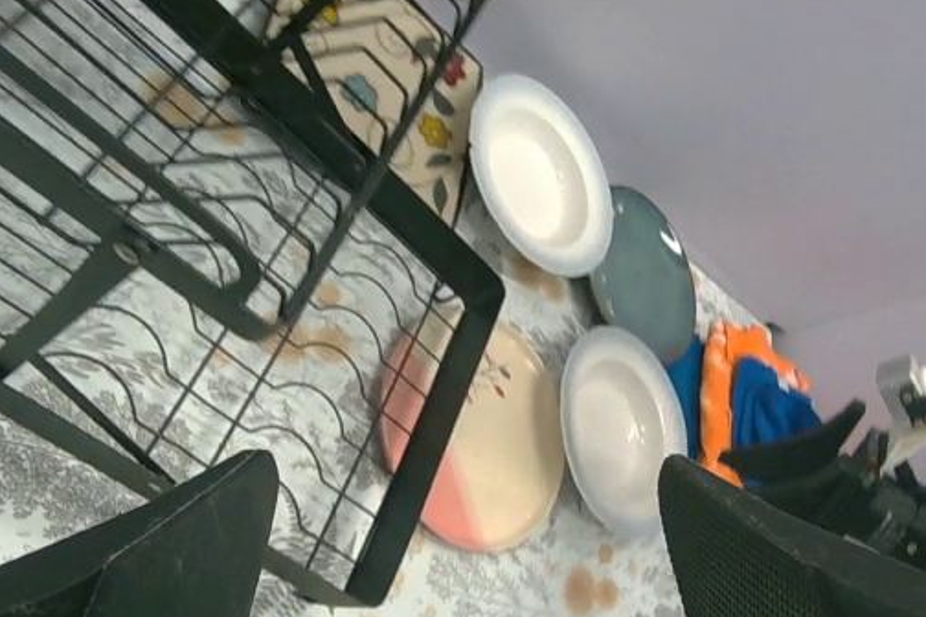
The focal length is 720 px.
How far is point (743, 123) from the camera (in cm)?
78.0
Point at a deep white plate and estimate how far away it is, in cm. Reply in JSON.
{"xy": [623, 425], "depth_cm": 78.0}
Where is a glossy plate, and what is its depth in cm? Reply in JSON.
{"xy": [539, 168], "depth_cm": 74.8}
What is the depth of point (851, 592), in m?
0.075
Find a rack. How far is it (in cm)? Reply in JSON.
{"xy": [158, 258], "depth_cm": 22.6}
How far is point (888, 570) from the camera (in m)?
0.084
